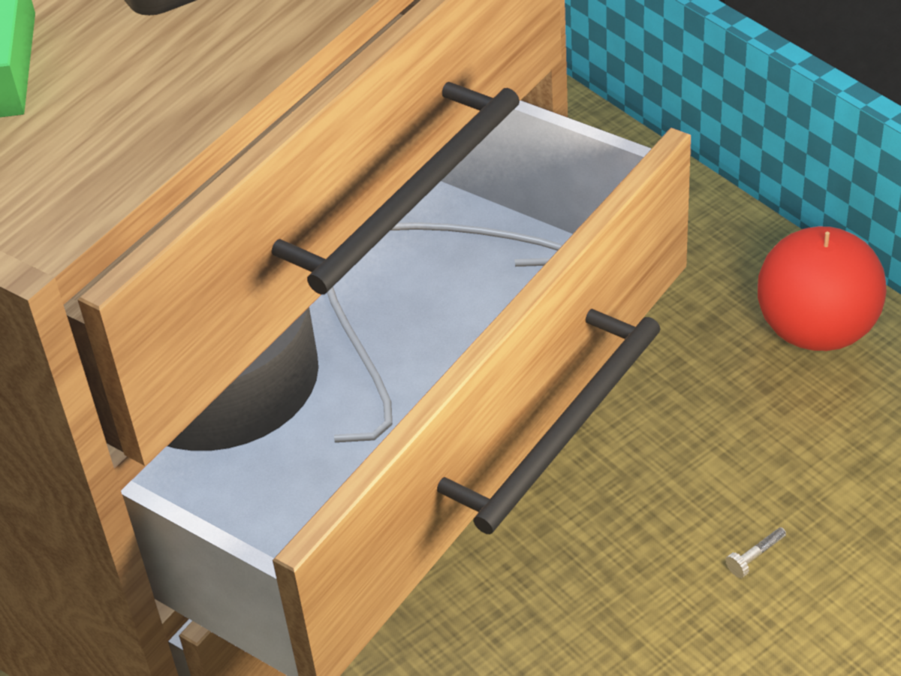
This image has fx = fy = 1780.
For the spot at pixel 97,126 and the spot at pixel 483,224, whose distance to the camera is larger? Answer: spot at pixel 483,224
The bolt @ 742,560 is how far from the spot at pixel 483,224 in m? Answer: 0.239
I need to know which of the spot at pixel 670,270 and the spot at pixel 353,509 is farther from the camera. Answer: spot at pixel 670,270
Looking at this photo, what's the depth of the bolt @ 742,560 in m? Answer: 0.986
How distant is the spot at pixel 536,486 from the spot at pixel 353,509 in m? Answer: 0.304
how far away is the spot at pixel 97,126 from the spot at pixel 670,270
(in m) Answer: 0.352
